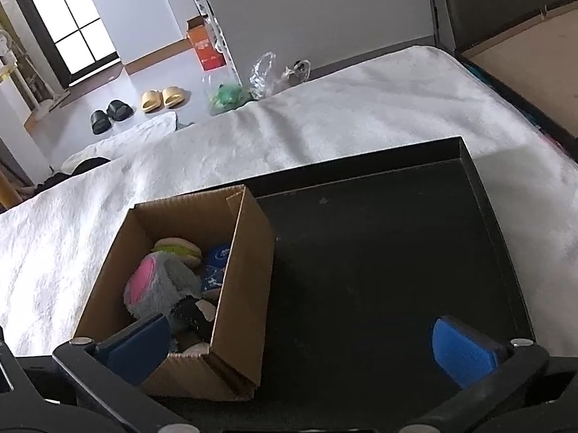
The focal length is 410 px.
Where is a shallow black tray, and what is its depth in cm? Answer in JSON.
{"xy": [388, 252], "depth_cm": 42.1}
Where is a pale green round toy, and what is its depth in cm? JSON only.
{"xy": [179, 249], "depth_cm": 44.3}
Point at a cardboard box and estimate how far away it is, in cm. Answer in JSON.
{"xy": [243, 289], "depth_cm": 34.8}
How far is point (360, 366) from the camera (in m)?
0.340
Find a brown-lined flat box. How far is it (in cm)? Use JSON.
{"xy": [564, 65], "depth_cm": 56.5}
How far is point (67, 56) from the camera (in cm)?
274.4
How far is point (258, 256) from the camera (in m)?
0.392
